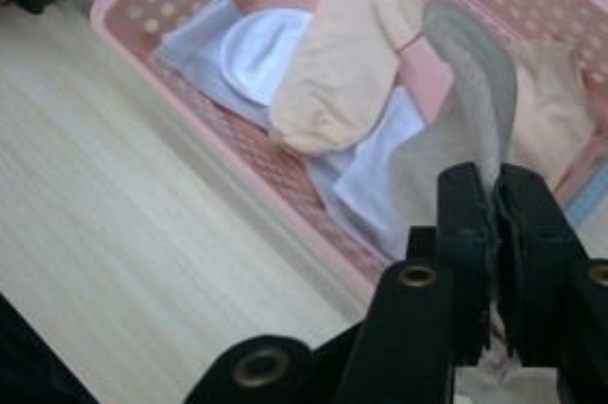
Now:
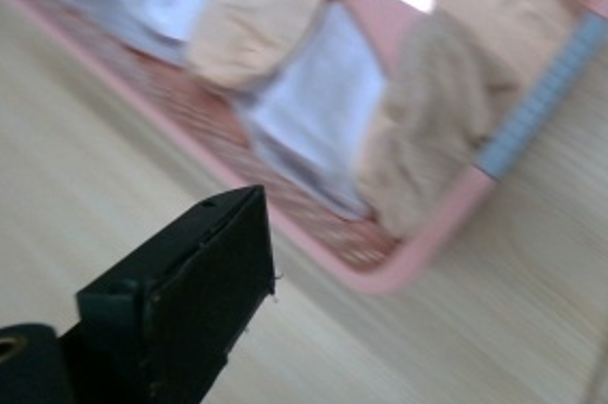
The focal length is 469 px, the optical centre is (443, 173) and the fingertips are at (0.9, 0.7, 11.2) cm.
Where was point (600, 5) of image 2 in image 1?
out of view
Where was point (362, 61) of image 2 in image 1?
[417, 139]
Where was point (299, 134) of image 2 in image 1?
[370, 204]
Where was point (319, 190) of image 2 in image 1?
[379, 249]
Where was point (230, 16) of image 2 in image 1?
[313, 92]
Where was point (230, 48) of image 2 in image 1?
[312, 121]
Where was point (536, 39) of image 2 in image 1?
[563, 138]
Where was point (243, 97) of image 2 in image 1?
[316, 160]
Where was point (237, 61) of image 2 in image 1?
[316, 132]
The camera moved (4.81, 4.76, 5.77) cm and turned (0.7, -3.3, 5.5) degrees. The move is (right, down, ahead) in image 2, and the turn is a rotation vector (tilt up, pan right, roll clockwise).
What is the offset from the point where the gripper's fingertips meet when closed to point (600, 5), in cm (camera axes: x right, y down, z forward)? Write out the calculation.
In image 1: out of view, so can't triangulate
Estimated depth ~ 18.8 cm
Right of the camera = (x - centre x) * depth / focal length = (600 - 443) * 18.8 / 469 = 6.3 cm
Down from the camera = (y - centre y) * depth / focal length = (5 - 173) * 18.8 / 469 = -6.7 cm
From the fingertips = (right, down, depth) - fingertips = (6.3, -6.7, 18.8) - (0.9, 0.7, 11.2) = (5.4, -7.4, 7.6) cm
Between the fingers? no
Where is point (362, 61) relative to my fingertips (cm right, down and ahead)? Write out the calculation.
In image 1: (417, 139)
Lens distortion: small
Corrected for the turn = (417, 139) rotated by (-0.7, 3.3, -5.5) degrees = (441, 146)
Parallax in y = 146 - 61 = 85 px
Pixels from centre = 146 - 173 = -27 px
Depth = (focal length * move down - pixels from centre * move ahead) / parallax = (469 * 4.76 - (-27) * 5.77) / 85 = (2232.44 - (-155.79)) / 85 = 2388.23 / 85 = 28.1 cm
Right of the camera = (x - centre x) * depth / focal length = (362 - 443) * 28.1 / 469 = -4.9 cm
Down from the camera = (y - centre y) * depth / focal length = (61 - 173) * 28.1 / 469 = -6.7 cm
From the fingertips = (right, down, depth) - fingertips = (-4.9, -6.7, 28.1) - (0.9, 0.7, 11.2) = (-5.8, -7.4, 16.9) cm
Between the fingers? no
